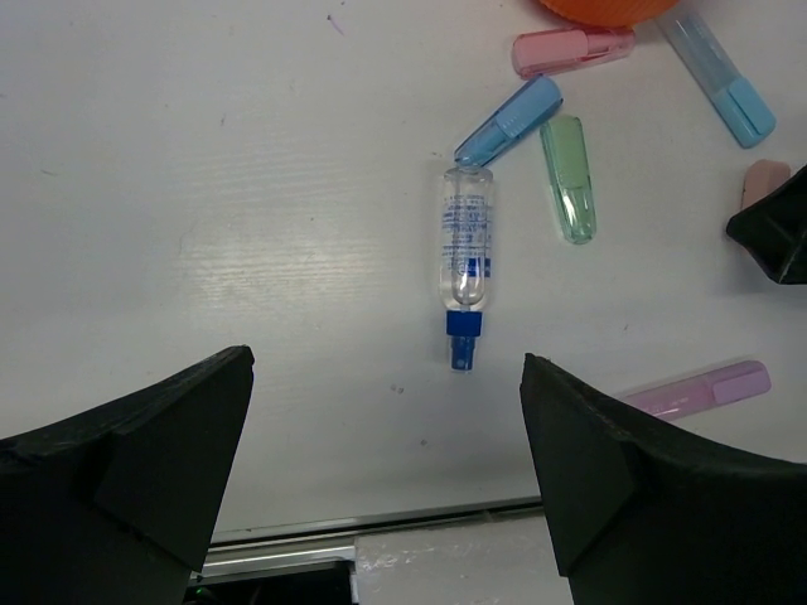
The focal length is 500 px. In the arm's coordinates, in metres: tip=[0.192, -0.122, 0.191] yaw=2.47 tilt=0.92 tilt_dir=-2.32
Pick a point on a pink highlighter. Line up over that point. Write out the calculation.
Pink highlighter: pixel (552, 51)
Going straight down, the gripper lands at: (368, 341)
Offset right in the image ≈ 0.120 m
Offset up in the image ≈ 0.193 m
Image right, in the arm's axes = (cos(yaw), sin(yaw)) = (cos(2.47), sin(2.47)) = (-0.783, 0.622)
Image up, in the arm's axes = (-sin(yaw), cos(yaw)) = (-0.622, -0.783)
Move = offset right × image right + offset up × image up = 0.120 × (-0.783, 0.622) + 0.193 × (-0.622, -0.783) = (-0.214, -0.076) m
New position = tip + move = (0.192, -0.122) + (-0.214, -0.076) = (-0.022, -0.198) m
Distance to move = √((-0.214)² + (-0.076)²) = 0.227 m
Lined up already (within 0.02 m)? 0.227 ≥ 0.02, so no
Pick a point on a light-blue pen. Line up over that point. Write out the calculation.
Light-blue pen: pixel (733, 95)
Going straight down, the gripper lands at: (368, 341)
Offset right in the image ≈ 0.245 m
Offset up in the image ≈ 0.168 m
Image right, in the arm's axes = (cos(yaw), sin(yaw)) = (cos(2.47), sin(2.47)) = (-0.783, 0.622)
Image up, in the arm's axes = (-sin(yaw), cos(yaw)) = (-0.622, -0.783)
Move = offset right × image right + offset up × image up = 0.245 × (-0.783, 0.622) + 0.168 × (-0.622, -0.783) = (-0.296, 0.021) m
New position = tip + move = (0.192, -0.122) + (-0.296, 0.021) = (-0.104, -0.101) m
Distance to move = √((-0.296)² + 0.021²) = 0.297 m
Lined up already (within 0.02 m)? 0.297 ≥ 0.02, so no
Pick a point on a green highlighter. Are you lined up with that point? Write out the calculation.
Green highlighter: pixel (561, 132)
Going straight down, the gripper lands at: (368, 341)
Offset right in the image ≈ 0.126 m
Offset up in the image ≈ 0.139 m
Image right, in the arm's axes = (cos(yaw), sin(yaw)) = (cos(2.47), sin(2.47)) = (-0.783, 0.622)
Image up, in the arm's axes = (-sin(yaw), cos(yaw)) = (-0.622, -0.783)
Move = offset right × image right + offset up × image up = 0.126 × (-0.783, 0.622) + 0.139 × (-0.622, -0.783) = (-0.185, -0.030) m
New position = tip + move = (0.192, -0.122) + (-0.185, -0.030) = (0.007, -0.152) m
Distance to move = √((-0.185)² + (-0.030)²) = 0.187 m
Lined up (within 0.02 m)? 0.187 ≥ 0.02, so no
